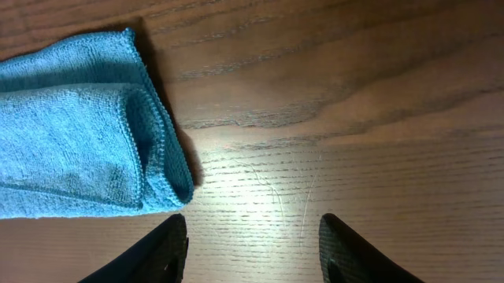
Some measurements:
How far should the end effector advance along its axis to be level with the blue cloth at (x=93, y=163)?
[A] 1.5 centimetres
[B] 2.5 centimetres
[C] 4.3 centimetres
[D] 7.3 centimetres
D
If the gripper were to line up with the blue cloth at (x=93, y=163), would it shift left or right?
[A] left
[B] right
A
